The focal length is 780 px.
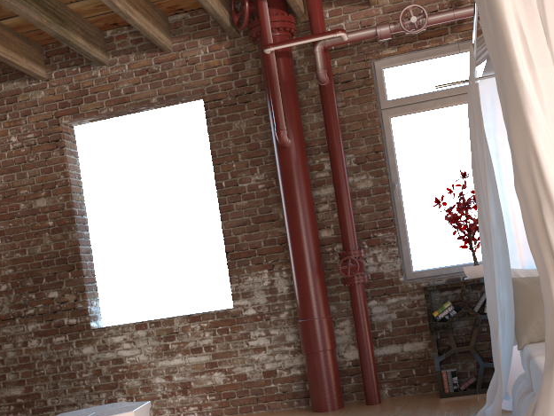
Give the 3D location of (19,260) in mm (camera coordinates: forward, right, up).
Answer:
(6918, -2261, -463)

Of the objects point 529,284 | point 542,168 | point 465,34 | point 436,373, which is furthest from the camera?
point 465,34

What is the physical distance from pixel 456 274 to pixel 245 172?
1900 mm

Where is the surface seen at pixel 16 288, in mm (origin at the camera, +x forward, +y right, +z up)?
(6912, -2288, -712)

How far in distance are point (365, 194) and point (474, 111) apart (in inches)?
76.5

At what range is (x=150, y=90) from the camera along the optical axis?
672 cm

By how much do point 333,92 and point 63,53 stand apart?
2.46 meters

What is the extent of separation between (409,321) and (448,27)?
7.58ft

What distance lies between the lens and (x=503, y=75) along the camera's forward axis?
2.67m

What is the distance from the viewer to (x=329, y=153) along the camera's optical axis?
20.0 ft

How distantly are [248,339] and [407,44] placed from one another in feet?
8.77

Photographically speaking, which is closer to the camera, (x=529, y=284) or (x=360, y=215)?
(x=529, y=284)

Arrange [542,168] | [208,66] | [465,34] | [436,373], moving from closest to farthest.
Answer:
1. [542,168]
2. [436,373]
3. [465,34]
4. [208,66]

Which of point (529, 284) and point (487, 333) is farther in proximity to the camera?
point (487, 333)

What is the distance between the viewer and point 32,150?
695cm

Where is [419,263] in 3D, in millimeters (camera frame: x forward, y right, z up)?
(6189, 1140, -445)

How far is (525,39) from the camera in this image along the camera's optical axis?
8.49 ft

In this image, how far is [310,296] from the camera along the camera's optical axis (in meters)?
5.97

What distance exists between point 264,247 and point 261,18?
70.3 inches

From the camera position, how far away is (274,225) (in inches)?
252

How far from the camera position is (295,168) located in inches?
239

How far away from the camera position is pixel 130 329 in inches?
261

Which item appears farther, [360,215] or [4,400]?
[4,400]
